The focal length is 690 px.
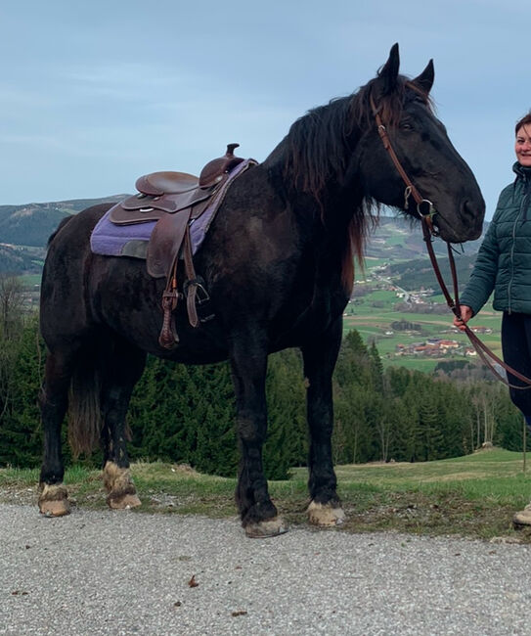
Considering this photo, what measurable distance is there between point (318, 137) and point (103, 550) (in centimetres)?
360

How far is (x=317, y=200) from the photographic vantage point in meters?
5.16

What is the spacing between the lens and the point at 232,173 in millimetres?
5895

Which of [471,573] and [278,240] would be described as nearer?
[471,573]

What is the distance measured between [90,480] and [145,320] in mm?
2933

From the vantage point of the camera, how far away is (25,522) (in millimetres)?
6504

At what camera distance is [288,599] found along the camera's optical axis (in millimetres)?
4176

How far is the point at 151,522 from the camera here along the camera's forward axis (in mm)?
6180

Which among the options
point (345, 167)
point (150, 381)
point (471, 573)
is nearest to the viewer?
point (471, 573)

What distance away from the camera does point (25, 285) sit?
47.5m

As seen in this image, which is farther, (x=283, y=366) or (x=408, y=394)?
(x=408, y=394)

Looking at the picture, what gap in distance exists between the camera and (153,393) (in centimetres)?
3403

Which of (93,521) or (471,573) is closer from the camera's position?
(471,573)

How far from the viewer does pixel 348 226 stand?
538cm

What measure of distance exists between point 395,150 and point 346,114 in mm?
528

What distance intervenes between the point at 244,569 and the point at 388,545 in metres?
1.06

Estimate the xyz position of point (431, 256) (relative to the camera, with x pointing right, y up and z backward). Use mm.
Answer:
(1235, 454, -5160)

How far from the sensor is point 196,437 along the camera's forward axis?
35.9m

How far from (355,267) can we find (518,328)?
1341 mm

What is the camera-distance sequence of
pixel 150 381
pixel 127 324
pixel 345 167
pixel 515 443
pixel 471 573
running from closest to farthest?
1. pixel 471 573
2. pixel 345 167
3. pixel 127 324
4. pixel 150 381
5. pixel 515 443

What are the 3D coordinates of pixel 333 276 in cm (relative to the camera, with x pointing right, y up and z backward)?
(54, 33, -543)

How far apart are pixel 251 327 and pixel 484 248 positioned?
1828 millimetres

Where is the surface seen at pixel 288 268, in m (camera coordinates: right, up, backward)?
(0.18, 0.37, -5.21)
